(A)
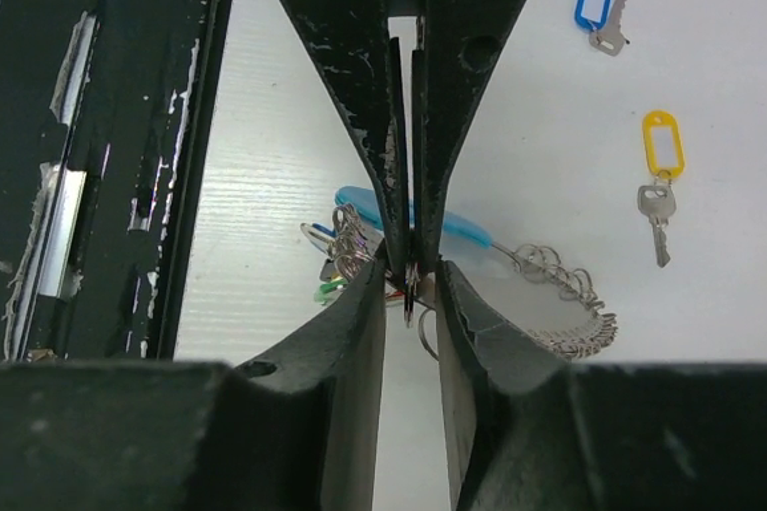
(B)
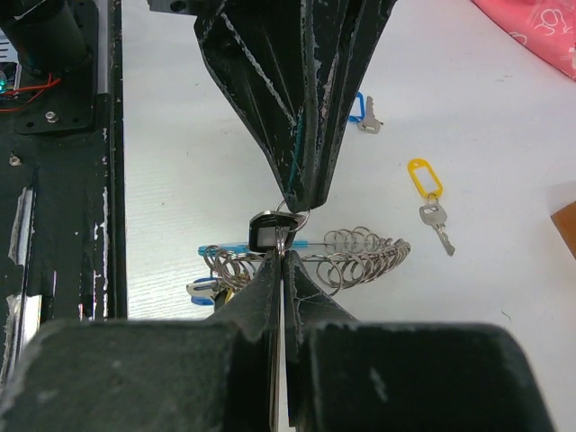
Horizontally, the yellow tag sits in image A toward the right.
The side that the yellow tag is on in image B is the right.
